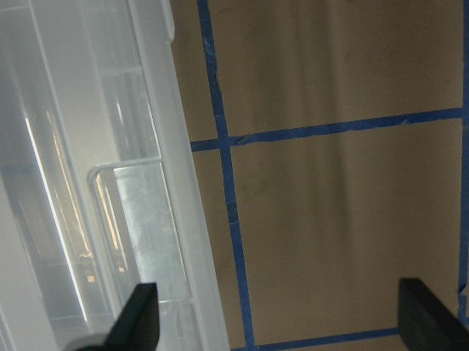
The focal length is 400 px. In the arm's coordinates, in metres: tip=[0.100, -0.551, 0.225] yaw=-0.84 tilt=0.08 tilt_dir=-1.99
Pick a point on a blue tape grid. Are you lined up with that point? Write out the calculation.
Blue tape grid: at (224, 142)
Where the gripper would land: (251, 163)
Offset right in the picture ~ -0.025 m
Offset up in the picture ~ 0.021 m
Picture right, in the arm's axes = (cos(yaw), sin(yaw)) = (cos(-0.84), sin(-0.84)) = (0.667, -0.745)
Picture up, in the arm's axes = (-sin(yaw), cos(yaw)) = (0.745, 0.667)
Move = offset right * picture right + offset up * picture up = -0.025 * (0.667, -0.745) + 0.021 * (0.745, 0.667) = (-0.001, 0.033) m
Target = tip + move = (0.100, -0.551) + (-0.001, 0.033) = (0.099, -0.518) m
Length of the move = sqrt((-0.001)**2 + 0.033**2) = 0.033 m
Lined up (within 0.02 m)? 0.033 >= 0.02, so no
